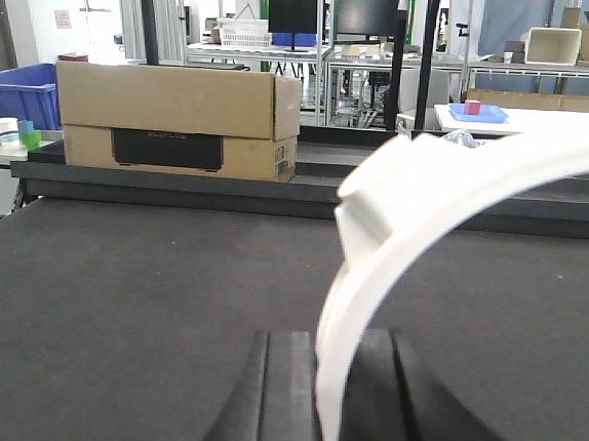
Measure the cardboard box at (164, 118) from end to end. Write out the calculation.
True size ≈ 49.8 cm
Endpoints: (60, 111), (299, 129)
Size in pixels = √((299 - 60)² + (129 - 111)²) = 240 px
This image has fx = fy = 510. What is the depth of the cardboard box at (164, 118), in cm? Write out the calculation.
Distance from the camera = focal length × true size / size in pixels = 510 × 49.8 / 240 = 105.8 cm
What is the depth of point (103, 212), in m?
1.057
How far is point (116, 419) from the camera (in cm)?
54.6
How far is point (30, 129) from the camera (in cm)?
155.4
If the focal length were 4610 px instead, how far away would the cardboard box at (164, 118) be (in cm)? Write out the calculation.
Distance from the camera = focal length × true size / size in pixels = 4610 × 49.8 / 240 = 956.6 cm
